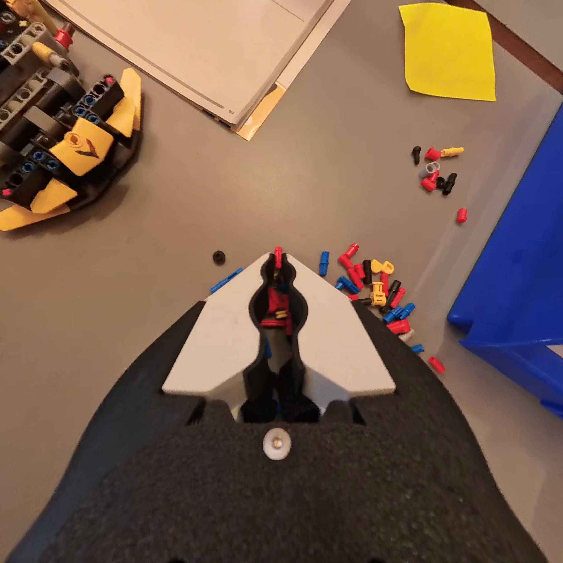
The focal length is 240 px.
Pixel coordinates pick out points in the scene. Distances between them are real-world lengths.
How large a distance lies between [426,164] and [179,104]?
18.1 cm

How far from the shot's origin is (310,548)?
3.7 cm

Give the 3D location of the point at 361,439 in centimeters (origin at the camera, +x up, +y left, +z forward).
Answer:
(-3.4, -1.7, 5.0)

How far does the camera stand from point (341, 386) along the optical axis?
0.212ft

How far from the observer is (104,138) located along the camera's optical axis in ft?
0.406

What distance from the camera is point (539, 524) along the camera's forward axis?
0.513 feet

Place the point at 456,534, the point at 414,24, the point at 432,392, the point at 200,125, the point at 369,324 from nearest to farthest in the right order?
1. the point at 456,534
2. the point at 432,392
3. the point at 369,324
4. the point at 200,125
5. the point at 414,24

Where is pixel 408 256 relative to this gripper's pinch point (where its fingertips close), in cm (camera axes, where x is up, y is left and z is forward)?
(0.2, -9.0, 1.5)

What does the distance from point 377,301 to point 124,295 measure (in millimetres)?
157

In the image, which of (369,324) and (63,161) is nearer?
(369,324)

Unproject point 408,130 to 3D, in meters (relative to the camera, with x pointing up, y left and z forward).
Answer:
(0.114, -0.096, 0.178)

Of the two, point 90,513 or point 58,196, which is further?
point 58,196

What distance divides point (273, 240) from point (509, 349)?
0.442 ft

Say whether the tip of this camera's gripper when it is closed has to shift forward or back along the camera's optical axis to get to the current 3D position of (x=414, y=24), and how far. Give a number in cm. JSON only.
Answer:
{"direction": "forward", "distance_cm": 3.4}

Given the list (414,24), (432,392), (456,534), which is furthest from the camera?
(414,24)

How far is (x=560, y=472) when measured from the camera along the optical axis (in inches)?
6.38

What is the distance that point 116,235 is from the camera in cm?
14.5

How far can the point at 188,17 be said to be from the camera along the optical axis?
0.540ft

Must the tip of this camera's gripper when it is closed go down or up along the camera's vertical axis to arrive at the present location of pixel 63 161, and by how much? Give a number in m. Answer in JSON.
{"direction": "up", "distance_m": 0.045}

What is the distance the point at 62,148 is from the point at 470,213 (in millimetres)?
257

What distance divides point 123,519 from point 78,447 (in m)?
0.022

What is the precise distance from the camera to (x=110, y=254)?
143mm

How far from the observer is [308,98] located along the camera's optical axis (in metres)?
0.171

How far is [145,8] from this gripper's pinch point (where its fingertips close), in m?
0.194

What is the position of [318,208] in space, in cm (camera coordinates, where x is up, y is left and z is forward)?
(5.0, -2.5, 16.3)

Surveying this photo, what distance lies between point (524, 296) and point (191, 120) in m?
0.219
